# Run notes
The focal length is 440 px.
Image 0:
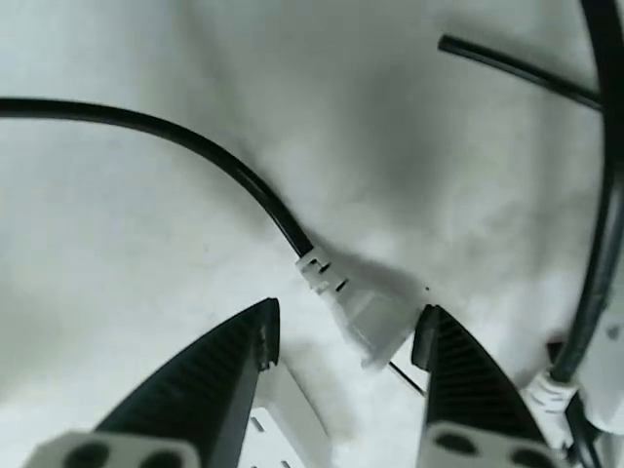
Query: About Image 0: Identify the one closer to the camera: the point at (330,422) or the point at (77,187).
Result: the point at (77,187)
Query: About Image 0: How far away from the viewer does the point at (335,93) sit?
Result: 0.105 meters
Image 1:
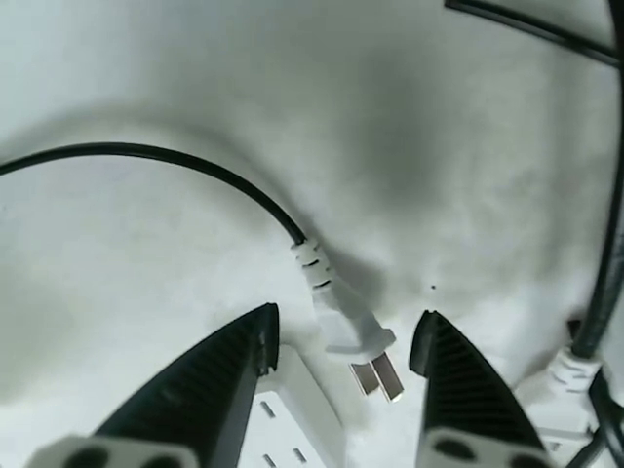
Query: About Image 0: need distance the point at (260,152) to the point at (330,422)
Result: 0.116 meters
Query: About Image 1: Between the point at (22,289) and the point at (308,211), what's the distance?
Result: 0.125 meters
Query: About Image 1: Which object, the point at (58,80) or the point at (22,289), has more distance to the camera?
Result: the point at (22,289)
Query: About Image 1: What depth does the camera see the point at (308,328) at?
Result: 0.146 meters
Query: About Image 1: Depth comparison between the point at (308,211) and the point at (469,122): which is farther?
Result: the point at (308,211)
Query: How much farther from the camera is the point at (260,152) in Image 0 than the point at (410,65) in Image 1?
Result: 0.020 meters
